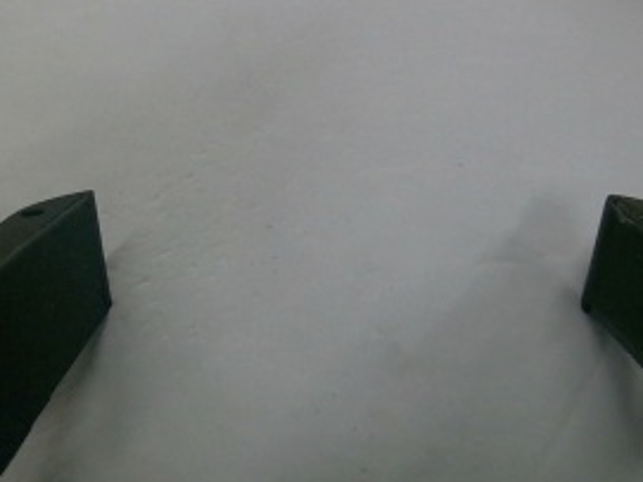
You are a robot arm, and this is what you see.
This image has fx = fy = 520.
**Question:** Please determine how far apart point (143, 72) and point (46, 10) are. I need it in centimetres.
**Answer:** 3.3 centimeters

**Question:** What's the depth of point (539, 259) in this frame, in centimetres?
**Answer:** 10.3 centimeters

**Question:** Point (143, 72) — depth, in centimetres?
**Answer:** 11.7 centimeters

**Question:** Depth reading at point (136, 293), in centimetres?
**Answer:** 9.7 centimeters

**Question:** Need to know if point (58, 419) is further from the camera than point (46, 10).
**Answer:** nope

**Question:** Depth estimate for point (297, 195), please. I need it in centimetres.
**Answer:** 10.6 centimeters

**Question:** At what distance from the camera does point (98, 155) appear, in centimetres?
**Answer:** 10.8 centimeters

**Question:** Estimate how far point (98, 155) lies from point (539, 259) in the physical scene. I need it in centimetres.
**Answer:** 9.4 centimeters

